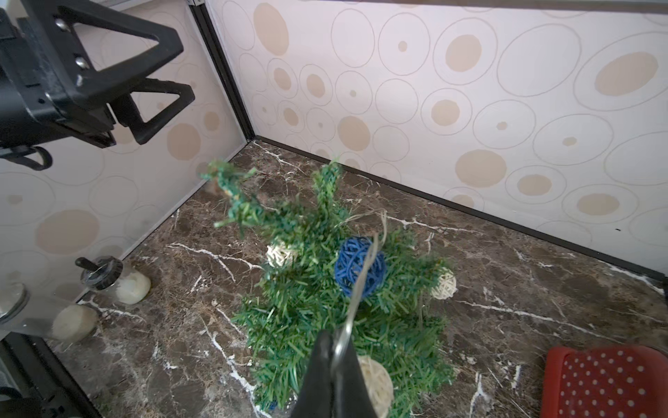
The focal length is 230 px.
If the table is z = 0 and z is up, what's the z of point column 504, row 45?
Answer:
Roughly 335 mm.
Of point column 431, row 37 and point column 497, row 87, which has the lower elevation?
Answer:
Point column 497, row 87.
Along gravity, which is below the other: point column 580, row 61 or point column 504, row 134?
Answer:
Point column 504, row 134.
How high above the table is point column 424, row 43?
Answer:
Roughly 325 mm.
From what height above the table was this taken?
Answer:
Roughly 505 mm.
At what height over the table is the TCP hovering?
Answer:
Roughly 400 mm.
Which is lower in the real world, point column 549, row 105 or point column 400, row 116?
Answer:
Point column 400, row 116.
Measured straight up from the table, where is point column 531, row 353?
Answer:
Roughly 0 mm.
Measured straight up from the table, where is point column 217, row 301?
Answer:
Roughly 0 mm.
